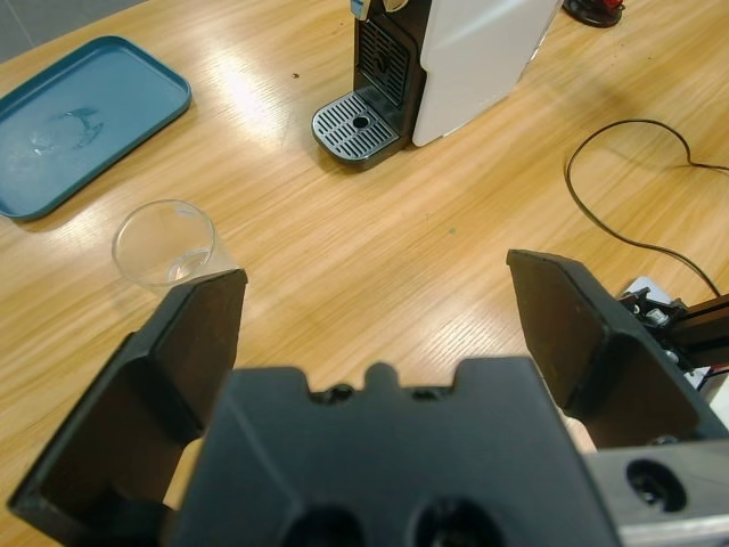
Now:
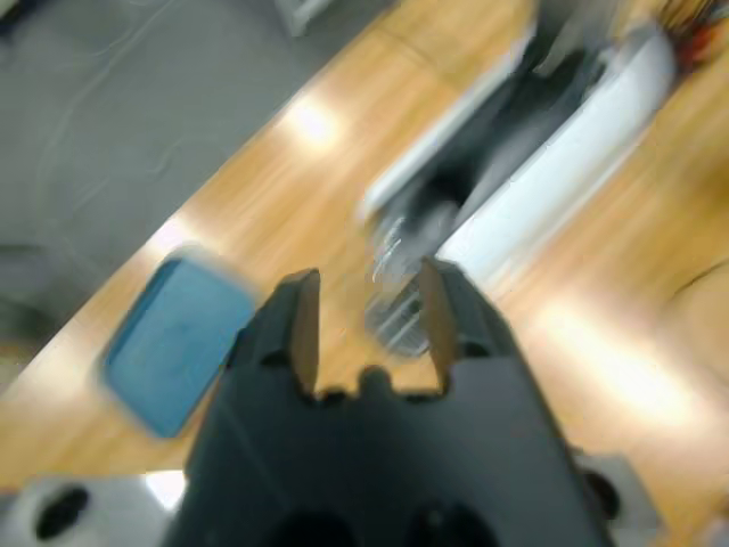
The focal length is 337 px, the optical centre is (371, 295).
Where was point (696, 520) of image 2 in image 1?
hidden
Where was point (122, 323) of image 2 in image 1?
[13, 94]
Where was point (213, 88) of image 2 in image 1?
hidden
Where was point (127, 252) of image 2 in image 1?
out of view
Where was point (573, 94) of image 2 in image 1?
out of view
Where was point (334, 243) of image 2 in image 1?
[287, 68]
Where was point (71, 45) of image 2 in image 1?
out of view
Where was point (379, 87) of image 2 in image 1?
out of view
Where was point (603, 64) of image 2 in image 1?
out of view
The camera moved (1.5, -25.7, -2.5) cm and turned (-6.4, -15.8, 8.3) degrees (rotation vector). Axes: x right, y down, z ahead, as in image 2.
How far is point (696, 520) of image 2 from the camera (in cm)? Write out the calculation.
Same point in image 1: hidden, so can't triangulate
Depth by eye ≈ 29.2 cm
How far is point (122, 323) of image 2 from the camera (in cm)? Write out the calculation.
Same point in image 1: (13, 94)
Lens distortion: too large to triangulate
Depth by eye ≈ 46.3 cm
